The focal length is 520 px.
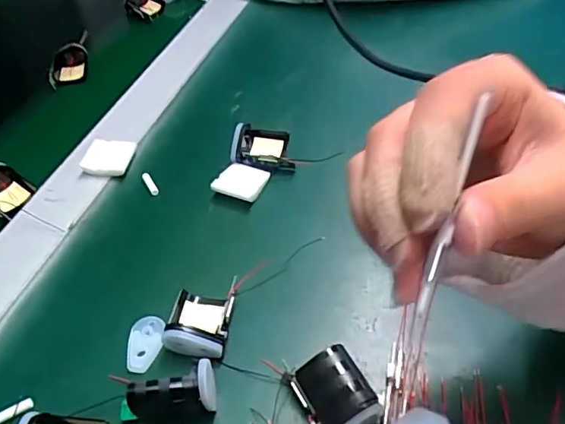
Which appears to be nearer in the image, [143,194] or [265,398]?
[265,398]

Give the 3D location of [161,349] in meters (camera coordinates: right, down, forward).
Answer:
(-0.072, 0.081, 0.307)

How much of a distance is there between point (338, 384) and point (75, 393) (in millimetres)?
151

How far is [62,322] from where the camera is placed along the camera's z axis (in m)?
0.33

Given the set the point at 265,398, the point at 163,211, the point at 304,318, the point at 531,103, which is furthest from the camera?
the point at 163,211

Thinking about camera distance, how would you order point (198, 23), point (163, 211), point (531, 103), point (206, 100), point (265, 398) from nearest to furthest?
point (531, 103) → point (265, 398) → point (163, 211) → point (206, 100) → point (198, 23)

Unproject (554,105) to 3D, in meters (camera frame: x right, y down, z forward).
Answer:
(0.088, -0.034, 0.168)

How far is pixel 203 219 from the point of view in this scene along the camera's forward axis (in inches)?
15.55

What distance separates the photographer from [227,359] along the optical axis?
306 mm

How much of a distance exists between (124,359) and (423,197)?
0.24m

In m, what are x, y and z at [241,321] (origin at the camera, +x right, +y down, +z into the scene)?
(-0.025, 0.067, 0.317)

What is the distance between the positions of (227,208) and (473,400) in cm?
21.2

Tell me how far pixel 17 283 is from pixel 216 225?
142mm

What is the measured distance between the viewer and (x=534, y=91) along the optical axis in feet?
0.54

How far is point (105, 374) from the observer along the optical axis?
0.997 feet

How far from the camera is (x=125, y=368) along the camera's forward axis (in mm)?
305

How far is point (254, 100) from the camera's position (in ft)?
1.58

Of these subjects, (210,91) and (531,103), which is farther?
(210,91)

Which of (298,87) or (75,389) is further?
(298,87)

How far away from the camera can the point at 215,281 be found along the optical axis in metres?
0.37

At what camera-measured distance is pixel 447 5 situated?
1.985 feet

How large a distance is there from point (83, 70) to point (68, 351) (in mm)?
323

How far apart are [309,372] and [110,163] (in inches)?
9.40
